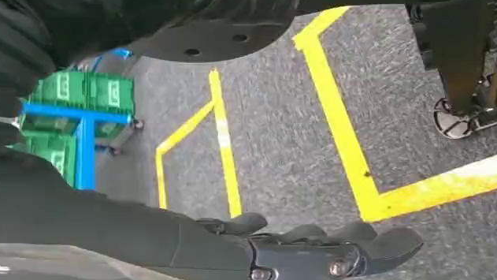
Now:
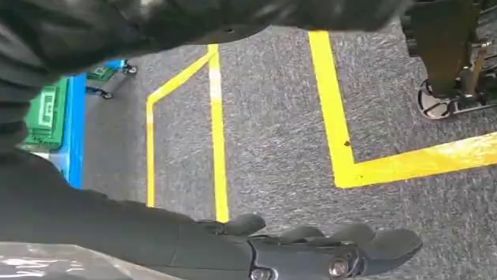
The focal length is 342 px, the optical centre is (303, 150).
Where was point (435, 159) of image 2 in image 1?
[465, 181]
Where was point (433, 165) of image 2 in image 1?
[464, 187]
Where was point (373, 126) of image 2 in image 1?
[392, 153]
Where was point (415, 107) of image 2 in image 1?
[433, 129]
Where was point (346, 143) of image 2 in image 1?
[366, 173]
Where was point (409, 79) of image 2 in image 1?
[420, 102]
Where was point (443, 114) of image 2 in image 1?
[464, 133]
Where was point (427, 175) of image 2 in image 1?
[460, 199]
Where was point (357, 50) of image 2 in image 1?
[361, 80]
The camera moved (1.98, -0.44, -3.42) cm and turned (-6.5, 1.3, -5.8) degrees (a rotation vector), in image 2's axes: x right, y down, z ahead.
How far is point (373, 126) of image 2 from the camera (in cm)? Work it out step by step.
Same point in image 1: (392, 153)
Lens distortion: small
With the camera's turn undone = (392, 153) rotated by (6.5, -1.3, 5.8) degrees = (385, 123)
Disparity in x = 385 - 373 = 12 px
Pixels from centre = 385 - 303 = 82 px
Depth = (focal length * move right - pixels from centre * move ahead) / disparity = (342 * 1.98 - 82 * (-3.42)) / 12 = (677.16 - (-280.44)) / 12 = 957.6 / 12 = 79.8 cm
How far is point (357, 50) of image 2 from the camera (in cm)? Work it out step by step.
Same point in image 1: (361, 80)
Lens distortion: small
With the camera's turn undone = (361, 80) rotated by (6.5, -1.3, 5.8) degrees = (364, 45)
Disparity in x = 364 - 357 = 7 px, too small to triangulate
Depth ≈ 82.6 cm
